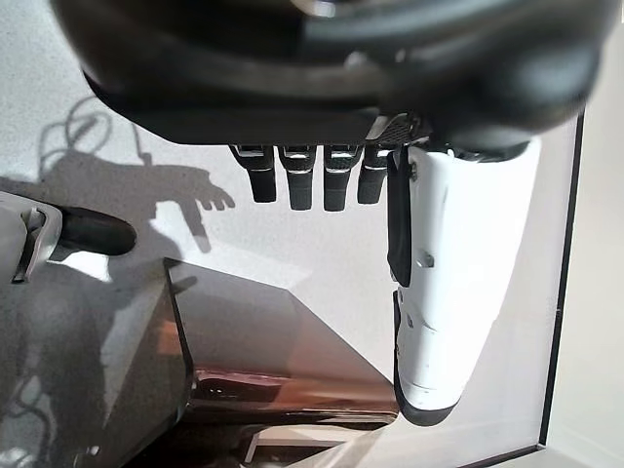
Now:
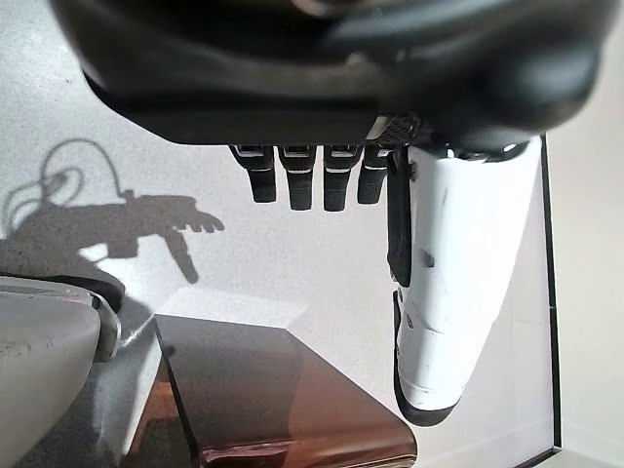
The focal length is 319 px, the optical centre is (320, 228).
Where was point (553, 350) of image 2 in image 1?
[552, 351]
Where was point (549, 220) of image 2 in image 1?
[571, 222]
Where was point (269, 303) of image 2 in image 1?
[275, 263]
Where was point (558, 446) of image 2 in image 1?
[542, 443]
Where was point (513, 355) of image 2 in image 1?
[511, 350]
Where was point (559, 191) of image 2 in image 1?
[586, 193]
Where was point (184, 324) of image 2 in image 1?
[192, 270]
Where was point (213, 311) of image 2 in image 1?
[220, 263]
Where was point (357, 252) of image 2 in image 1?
[368, 226]
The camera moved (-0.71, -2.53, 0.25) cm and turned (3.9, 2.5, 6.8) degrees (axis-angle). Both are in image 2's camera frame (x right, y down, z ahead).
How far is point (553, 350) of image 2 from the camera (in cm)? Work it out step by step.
In image 1: (552, 351)
Lens distortion: small
Corrected for the turn = (552, 351) rotated by (-3.9, -2.5, -6.8) degrees = (551, 345)
Disparity in y = 345 − 350 = -5 px, too small to triangulate
Depth by eye ≈ 175.9 cm
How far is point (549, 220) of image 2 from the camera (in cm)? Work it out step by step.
In image 1: (571, 222)
Lens distortion: small
Corrected for the turn = (571, 222) rotated by (-3.9, -2.5, -6.8) degrees = (548, 216)
Disparity in y = 216 − 220 = -4 px, too small to triangulate
Depth by eye ≈ 186.8 cm
